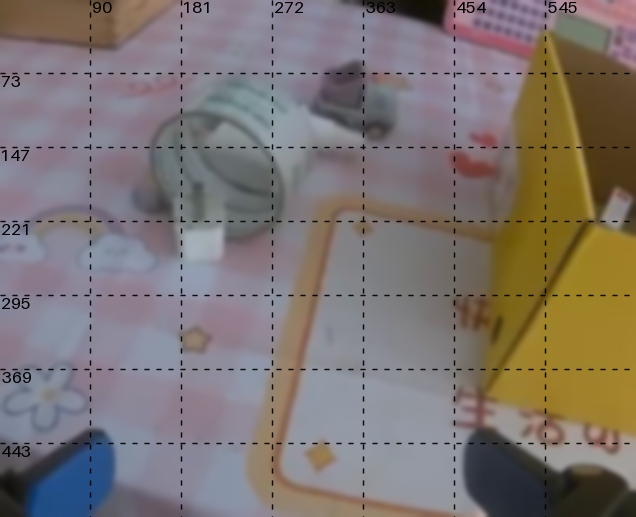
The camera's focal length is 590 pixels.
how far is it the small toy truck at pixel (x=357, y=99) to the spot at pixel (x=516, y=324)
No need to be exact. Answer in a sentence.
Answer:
Measured in 3D, the distance from the small toy truck at pixel (x=357, y=99) to the spot at pixel (x=516, y=324) is 23 cm.
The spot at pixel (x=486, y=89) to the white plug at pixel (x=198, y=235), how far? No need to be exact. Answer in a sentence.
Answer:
Measured in 3D, the distance from the spot at pixel (x=486, y=89) to the white plug at pixel (x=198, y=235) is 36 cm.
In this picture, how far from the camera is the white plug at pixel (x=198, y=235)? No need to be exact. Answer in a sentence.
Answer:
Along the camera's viewing axis, the white plug at pixel (x=198, y=235) is 31 cm out.
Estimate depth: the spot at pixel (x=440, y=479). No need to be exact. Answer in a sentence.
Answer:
The depth at the spot at pixel (x=440, y=479) is 25 cm.
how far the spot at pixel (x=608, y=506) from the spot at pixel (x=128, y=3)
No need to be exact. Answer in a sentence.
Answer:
The 3D distance between the spot at pixel (x=608, y=506) and the spot at pixel (x=128, y=3) comes to 55 cm.
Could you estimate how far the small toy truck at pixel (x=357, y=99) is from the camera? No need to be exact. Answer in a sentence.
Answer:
The estimated depth of the small toy truck at pixel (x=357, y=99) from the camera is 43 cm.
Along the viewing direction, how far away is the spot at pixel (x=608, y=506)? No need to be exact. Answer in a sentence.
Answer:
The camera is separated from the spot at pixel (x=608, y=506) by 7 cm.
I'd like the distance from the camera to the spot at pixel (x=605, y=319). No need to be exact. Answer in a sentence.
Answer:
By my estimate, the spot at pixel (x=605, y=319) is 24 cm from the camera.
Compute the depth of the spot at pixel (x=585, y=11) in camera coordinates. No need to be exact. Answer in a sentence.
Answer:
Along the camera's viewing axis, the spot at pixel (x=585, y=11) is 60 cm out.
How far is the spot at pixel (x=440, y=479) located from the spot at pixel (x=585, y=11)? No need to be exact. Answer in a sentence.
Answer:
As the crow flies, the spot at pixel (x=440, y=479) to the spot at pixel (x=585, y=11) is 58 cm.
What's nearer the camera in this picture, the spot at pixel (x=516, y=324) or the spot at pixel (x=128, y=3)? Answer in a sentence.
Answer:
Measured from the camera, the closer of the spot at pixel (x=516, y=324) and the spot at pixel (x=128, y=3) is the spot at pixel (x=516, y=324).
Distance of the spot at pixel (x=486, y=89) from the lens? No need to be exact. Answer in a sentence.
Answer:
The camera is separated from the spot at pixel (x=486, y=89) by 55 cm.
